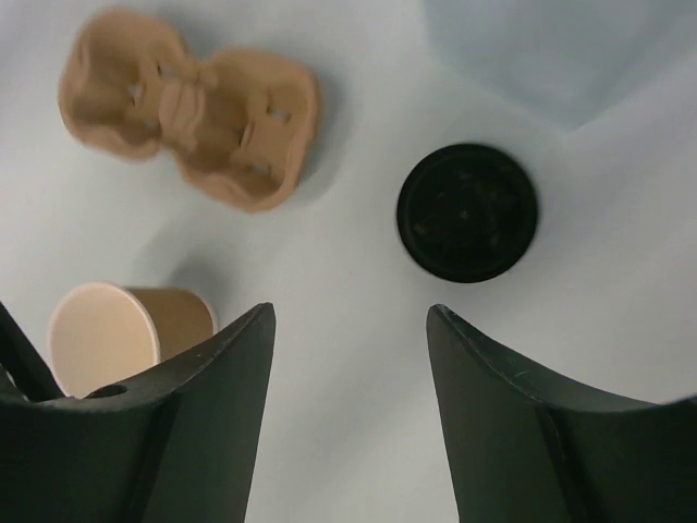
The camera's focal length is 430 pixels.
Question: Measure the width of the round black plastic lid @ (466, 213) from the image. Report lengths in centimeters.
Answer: 9.0 centimeters

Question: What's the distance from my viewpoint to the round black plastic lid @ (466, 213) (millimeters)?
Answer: 286 millimeters

